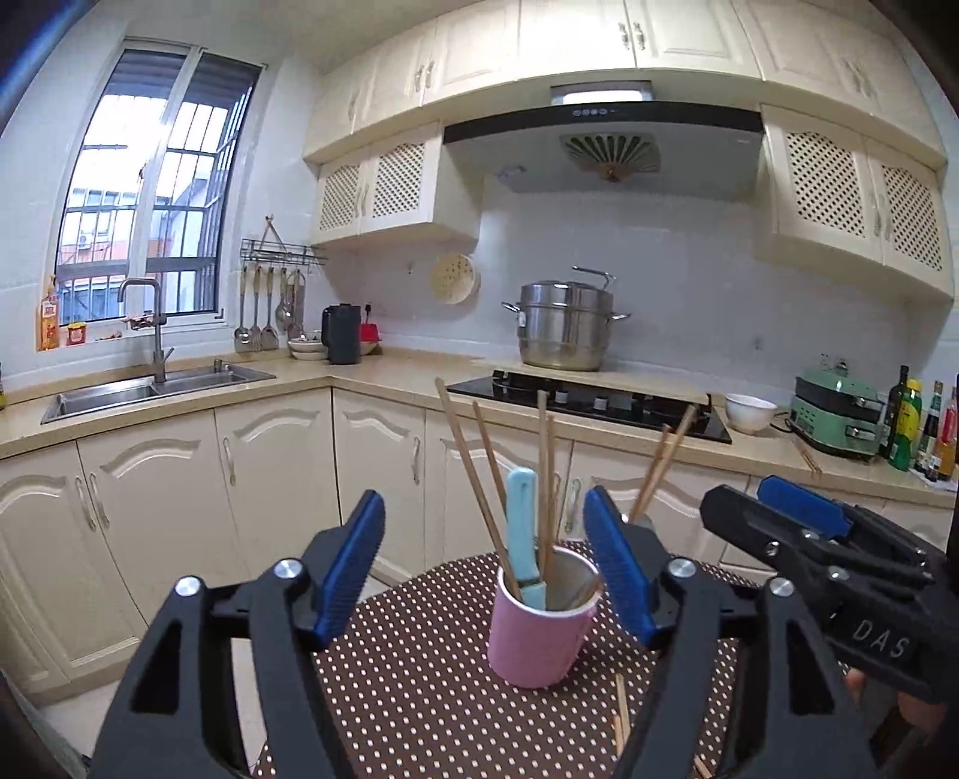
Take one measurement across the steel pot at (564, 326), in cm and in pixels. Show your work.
Physical size ≈ 29.1 cm
Edge pixels: (518, 343), (613, 309)
Apparent size = √((613 - 518)² + (343 - 309)²) = 101 px
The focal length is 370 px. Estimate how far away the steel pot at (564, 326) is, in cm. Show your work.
Depth = focal length × physical size / apparent size = 370 × 29.1 / 101 = 106.6 cm
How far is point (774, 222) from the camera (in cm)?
65.7
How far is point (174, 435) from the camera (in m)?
0.694
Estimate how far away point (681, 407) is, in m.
0.904
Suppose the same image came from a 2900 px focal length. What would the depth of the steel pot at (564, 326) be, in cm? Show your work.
Depth = focal length × physical size / apparent size = 2900 × 29.1 / 101 = 835.5 cm
